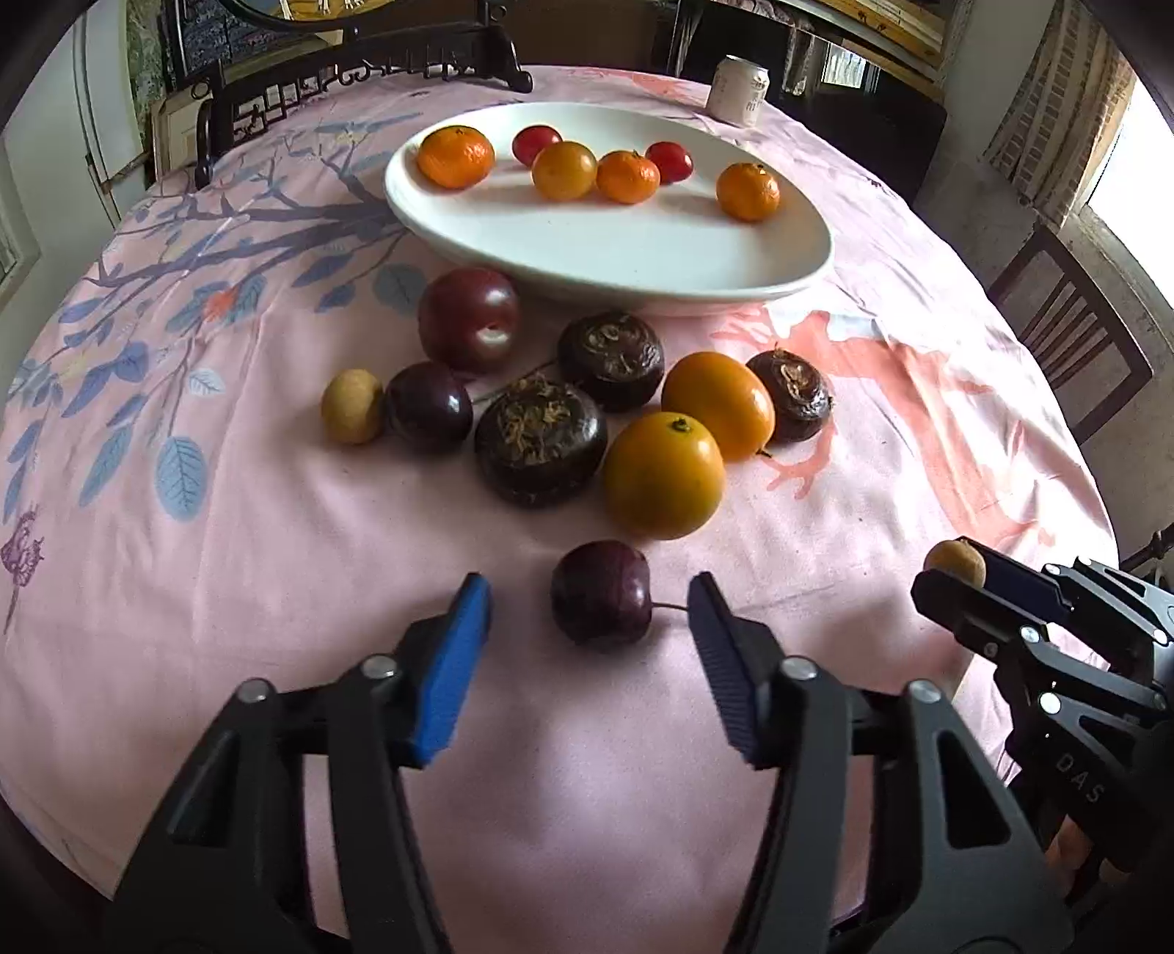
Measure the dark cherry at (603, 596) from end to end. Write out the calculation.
Actual span ≈ 2.8 cm
Opposite edges: (577, 546), (628, 643)
Apparent span = √((628 - 577)² + (643 - 546)²) = 110 px
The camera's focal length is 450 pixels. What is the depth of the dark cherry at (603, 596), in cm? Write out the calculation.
Depth = focal length × actual span / apparent span = 450 × 2.8 / 110 = 11.5 cm
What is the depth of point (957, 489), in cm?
16.9
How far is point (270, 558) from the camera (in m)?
0.12
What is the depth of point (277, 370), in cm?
15.2
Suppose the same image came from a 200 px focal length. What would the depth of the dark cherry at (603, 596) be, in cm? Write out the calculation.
Depth = focal length × actual span / apparent span = 200 × 2.8 / 110 = 5.1 cm
